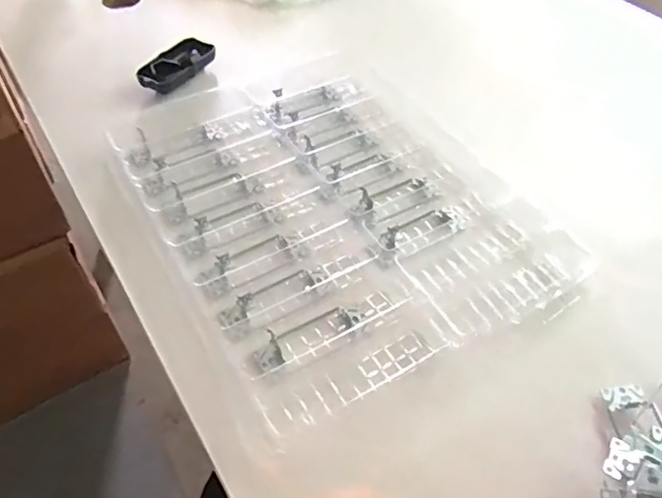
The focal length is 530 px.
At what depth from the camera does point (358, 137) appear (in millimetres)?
615

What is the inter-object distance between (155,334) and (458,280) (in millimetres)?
276

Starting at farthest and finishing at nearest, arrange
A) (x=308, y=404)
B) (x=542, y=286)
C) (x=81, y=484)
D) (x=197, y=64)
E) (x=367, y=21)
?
(x=81, y=484), (x=367, y=21), (x=197, y=64), (x=542, y=286), (x=308, y=404)

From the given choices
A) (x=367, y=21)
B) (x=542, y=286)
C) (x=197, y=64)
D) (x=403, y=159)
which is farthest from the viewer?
(x=367, y=21)

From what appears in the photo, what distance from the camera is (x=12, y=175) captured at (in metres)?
0.821

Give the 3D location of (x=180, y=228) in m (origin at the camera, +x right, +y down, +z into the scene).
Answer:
(-0.153, -0.020, 0.542)

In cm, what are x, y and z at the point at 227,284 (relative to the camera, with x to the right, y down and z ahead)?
(-9.5, 3.2, 49.0)

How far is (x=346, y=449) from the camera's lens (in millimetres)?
402

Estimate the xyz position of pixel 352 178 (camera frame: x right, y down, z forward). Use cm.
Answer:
(2.3, -7.4, 56.0)

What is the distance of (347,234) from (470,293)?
0.441 feet

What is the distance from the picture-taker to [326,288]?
1.603ft

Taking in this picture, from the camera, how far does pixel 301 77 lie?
0.691 meters

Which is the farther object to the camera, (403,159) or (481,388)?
(403,159)

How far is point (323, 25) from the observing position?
789mm

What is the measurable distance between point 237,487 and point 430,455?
144mm

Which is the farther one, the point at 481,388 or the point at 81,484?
the point at 81,484

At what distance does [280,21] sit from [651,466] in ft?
2.354

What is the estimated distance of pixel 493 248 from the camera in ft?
1.702

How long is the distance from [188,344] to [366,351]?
0.153 m

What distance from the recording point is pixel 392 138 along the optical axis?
0.634 m

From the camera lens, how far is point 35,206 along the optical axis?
2.830 ft

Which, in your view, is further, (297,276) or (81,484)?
(81,484)

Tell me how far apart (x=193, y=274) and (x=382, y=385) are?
0.200 metres
